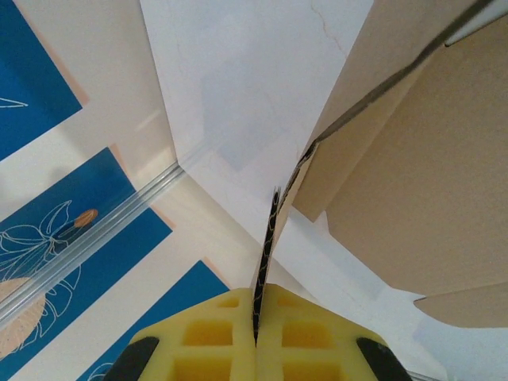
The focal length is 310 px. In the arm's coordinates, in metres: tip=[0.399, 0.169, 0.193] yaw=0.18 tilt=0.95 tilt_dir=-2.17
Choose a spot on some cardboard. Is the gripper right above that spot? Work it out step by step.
Cardboard: pixel (408, 182)
Where the gripper would land: (505, 36)
Gap right in the picture ≈ 0.011 m (as if seen from straight overhead; perspective puts the point's pixel left of the landing spot)
Gap up in the picture ≈ -0.133 m
Picture right, in the arm's axes = (cos(yaw), sin(yaw)) = (cos(0.18), sin(0.18)) = (0.984, 0.179)
Picture up, in the arm's axes = (-sin(yaw), cos(yaw)) = (-0.179, 0.984)
Move = gap right * picture right + gap up * picture up = 0.011 * (0.984, 0.179) + (-0.133) * (-0.179, 0.984) = (0.035, -0.129) m
Target = tip + move = (0.399, 0.169) + (0.035, -0.129) = (0.434, 0.040) m
Length of the move = sqrt(0.035^2 + (-0.129)^2) = 0.134 m
Lined up (within 0.02 m)? 0.134 >= 0.02, so no
